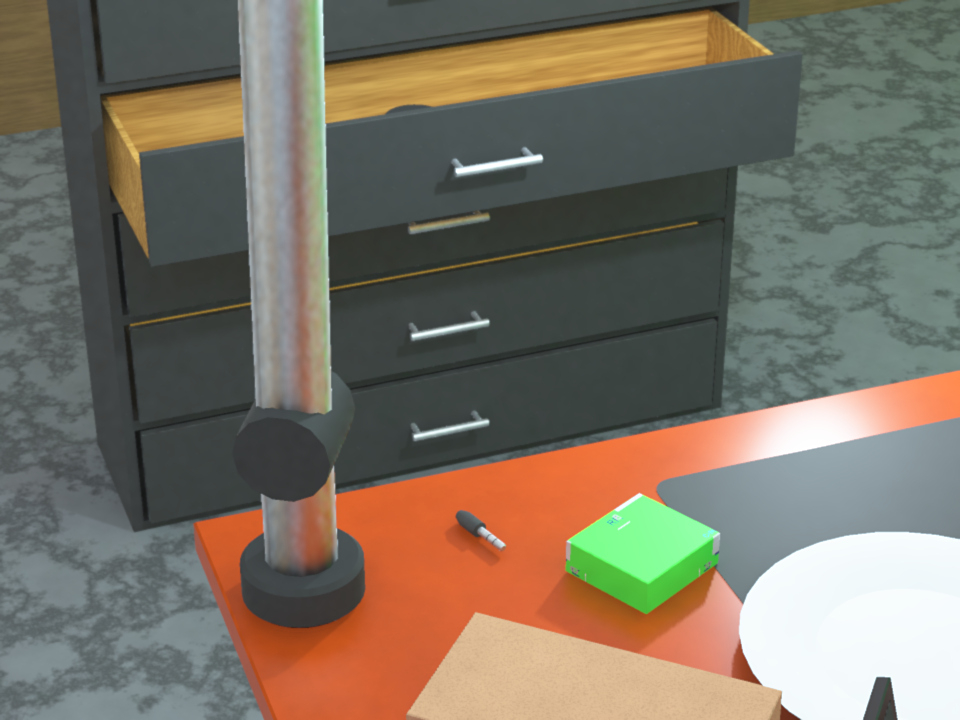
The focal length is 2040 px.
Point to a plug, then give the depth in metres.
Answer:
(478, 528), 1.574 metres

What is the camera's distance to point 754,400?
123.88 inches

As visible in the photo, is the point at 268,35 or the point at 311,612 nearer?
the point at 268,35

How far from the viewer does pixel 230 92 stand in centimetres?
264.0

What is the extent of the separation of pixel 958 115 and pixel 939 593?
2719mm

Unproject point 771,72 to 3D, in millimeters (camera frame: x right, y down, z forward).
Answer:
(375, -370, 2631)

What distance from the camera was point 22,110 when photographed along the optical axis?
3985 mm

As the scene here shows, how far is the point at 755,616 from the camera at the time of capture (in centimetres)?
146.8

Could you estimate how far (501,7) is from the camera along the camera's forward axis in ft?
8.687

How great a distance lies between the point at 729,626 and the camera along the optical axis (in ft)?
4.865

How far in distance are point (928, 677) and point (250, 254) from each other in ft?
1.816

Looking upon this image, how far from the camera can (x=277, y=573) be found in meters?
1.480

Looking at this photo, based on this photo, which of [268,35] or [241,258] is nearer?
[268,35]

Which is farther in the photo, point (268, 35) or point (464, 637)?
point (464, 637)

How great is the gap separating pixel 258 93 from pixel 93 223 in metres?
1.423

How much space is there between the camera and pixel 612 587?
150.8cm

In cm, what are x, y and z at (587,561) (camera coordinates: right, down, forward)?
(8.0, 15.0, 151.6)

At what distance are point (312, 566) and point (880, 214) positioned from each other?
94.97 inches
